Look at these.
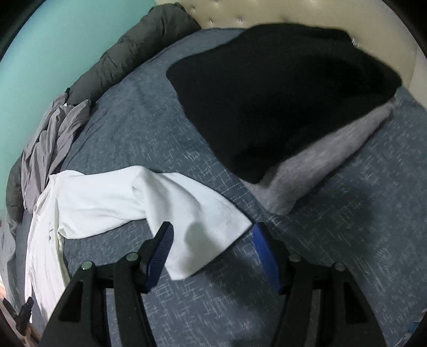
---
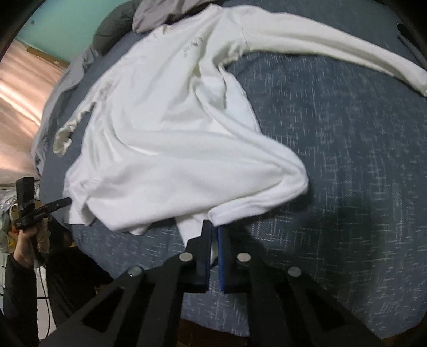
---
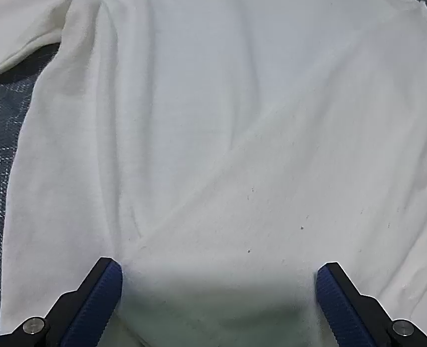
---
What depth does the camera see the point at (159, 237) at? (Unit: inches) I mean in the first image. 3.7 inches or so.
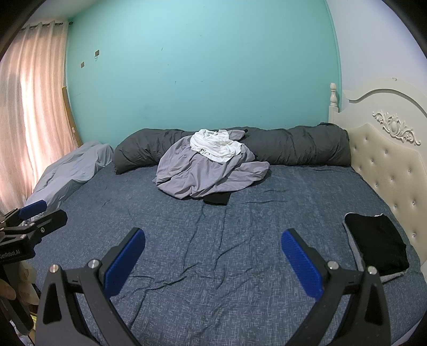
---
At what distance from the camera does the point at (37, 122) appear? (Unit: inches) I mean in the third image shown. Roughly 4.7 inches from the viewpoint.
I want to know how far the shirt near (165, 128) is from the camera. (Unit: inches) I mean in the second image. The depth is 7.2 inches.
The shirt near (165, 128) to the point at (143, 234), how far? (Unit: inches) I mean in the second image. Close to 5.0 inches.
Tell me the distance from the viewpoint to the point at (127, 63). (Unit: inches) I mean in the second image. Around 12.1 inches.
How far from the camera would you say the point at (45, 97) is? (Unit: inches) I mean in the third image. It's about 4.8 inches away.
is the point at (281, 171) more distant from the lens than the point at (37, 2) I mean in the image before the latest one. Nope
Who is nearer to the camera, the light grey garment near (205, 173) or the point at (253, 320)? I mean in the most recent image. The point at (253, 320).
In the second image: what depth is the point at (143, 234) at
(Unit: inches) The point at (143, 234) sits about 6.6 inches away.
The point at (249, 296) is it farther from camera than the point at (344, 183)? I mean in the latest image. Nope
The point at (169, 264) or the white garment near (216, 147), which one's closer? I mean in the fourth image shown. The point at (169, 264) is the nearer one.
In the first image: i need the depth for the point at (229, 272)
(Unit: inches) Roughly 5.1 inches from the viewpoint.
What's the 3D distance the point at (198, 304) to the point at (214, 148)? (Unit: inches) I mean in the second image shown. Roughly 5.8 inches in a straight line.
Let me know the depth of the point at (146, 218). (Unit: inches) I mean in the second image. 5.9 inches.
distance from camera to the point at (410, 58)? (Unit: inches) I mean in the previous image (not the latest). That's 8.2 inches.
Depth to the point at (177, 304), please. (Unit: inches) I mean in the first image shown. It's 5.0 inches away.
